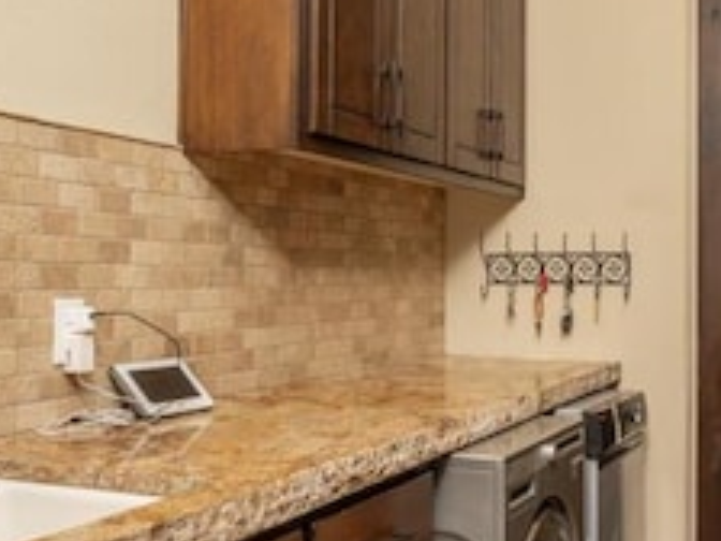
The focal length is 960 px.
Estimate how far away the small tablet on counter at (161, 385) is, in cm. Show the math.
Endpoints: (115, 394), (203, 384)
Real size ≈ 18.4 cm
Size in the image = √((203 − 115)² + (394 − 384)²) = 89 px
Depth = focal length × real size / size in the image = 960 × 18.4 / 89 = 198.5 cm
